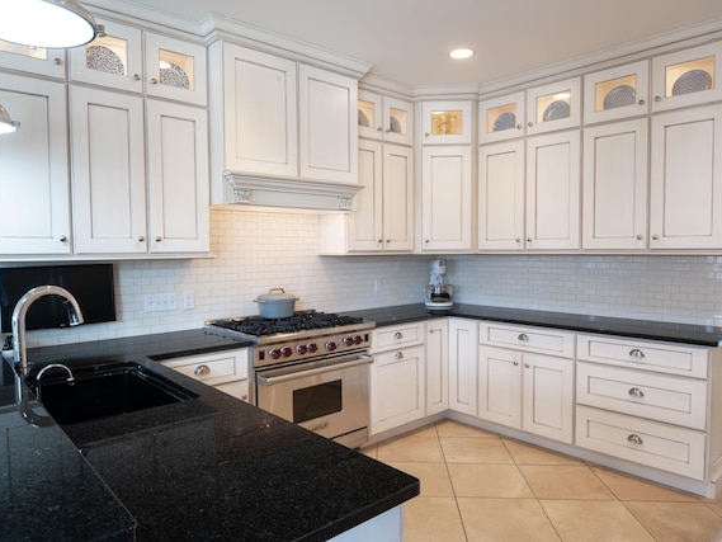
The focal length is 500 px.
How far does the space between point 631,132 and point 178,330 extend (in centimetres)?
310

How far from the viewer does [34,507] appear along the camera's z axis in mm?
699

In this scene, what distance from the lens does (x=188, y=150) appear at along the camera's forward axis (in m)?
2.81

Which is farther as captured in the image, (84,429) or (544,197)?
(544,197)

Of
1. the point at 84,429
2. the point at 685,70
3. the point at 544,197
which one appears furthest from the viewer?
the point at 544,197

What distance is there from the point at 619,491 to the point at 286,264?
2544mm

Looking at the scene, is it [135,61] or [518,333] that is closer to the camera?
[135,61]

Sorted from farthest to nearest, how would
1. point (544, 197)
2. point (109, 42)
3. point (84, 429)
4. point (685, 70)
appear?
point (544, 197), point (685, 70), point (109, 42), point (84, 429)

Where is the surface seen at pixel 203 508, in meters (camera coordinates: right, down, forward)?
(-0.29, 0.43, 0.92)

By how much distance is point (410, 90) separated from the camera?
396cm

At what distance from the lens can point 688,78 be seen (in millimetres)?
3015

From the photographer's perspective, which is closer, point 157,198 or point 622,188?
point 157,198

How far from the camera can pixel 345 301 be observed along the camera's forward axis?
4.06 m

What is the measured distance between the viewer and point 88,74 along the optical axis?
246 cm

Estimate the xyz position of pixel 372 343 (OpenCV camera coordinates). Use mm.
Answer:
(78, 495, 3452)

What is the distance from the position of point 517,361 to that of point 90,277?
2772 mm

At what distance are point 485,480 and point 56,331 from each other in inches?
102

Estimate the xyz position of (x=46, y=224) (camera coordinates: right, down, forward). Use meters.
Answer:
(-1.48, -0.22, 2.35)

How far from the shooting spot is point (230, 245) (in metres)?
3.37

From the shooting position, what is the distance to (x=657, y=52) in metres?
3.08

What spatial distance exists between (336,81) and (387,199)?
0.94 m

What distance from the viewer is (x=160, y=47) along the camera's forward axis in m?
2.71

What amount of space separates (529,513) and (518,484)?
32cm
